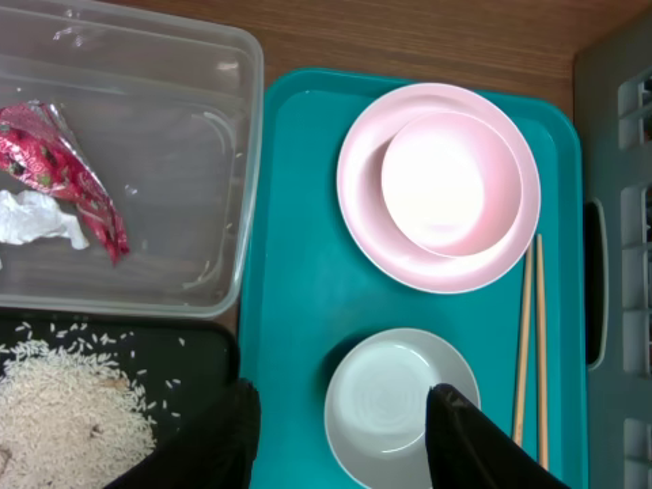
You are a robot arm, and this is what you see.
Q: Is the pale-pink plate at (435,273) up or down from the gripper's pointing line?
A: Down
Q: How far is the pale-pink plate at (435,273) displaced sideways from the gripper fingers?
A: 3.0 inches to the right
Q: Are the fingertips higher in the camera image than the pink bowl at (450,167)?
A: No
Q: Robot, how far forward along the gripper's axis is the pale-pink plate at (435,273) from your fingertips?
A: 10.2 inches
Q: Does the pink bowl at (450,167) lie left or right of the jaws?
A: Right
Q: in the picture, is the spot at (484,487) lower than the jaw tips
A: Yes
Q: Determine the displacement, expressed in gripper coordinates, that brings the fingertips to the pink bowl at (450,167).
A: 3.7 inches to the right; 1.6 inches down; 12.5 inches forward
